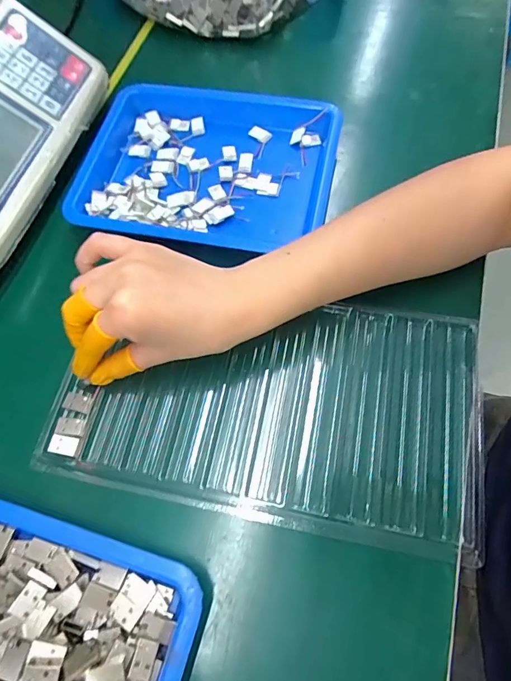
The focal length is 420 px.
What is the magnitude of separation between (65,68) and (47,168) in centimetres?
10.9

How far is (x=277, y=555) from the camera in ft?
0.863

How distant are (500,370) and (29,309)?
1146 mm

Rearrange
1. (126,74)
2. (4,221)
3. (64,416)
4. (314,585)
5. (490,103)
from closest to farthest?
1. (314,585)
2. (64,416)
3. (4,221)
4. (490,103)
5. (126,74)

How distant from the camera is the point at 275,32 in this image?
0.472 meters

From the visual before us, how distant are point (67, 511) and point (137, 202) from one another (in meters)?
0.251

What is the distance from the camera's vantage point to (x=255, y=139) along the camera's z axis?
404mm

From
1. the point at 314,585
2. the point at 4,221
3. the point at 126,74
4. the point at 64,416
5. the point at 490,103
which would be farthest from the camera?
the point at 126,74

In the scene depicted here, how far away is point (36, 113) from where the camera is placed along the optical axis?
1.222ft

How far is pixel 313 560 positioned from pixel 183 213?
0.285 metres

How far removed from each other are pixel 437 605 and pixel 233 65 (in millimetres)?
549

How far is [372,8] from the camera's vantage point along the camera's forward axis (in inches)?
18.85

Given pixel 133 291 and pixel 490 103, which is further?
pixel 490 103

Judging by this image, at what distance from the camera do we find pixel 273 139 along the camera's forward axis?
0.404 m

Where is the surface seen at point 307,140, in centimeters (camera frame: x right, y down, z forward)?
(4.9, -18.9, 40.1)

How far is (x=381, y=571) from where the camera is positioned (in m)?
0.257

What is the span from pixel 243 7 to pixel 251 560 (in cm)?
52.7

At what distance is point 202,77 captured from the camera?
0.528 meters

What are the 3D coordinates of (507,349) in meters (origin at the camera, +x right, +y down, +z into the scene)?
(0.660, 0.024, 1.109)

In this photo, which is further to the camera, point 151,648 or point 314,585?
point 314,585

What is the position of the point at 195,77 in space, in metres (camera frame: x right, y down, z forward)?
(-0.075, -0.328, 0.530)

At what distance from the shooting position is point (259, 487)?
0.276 m
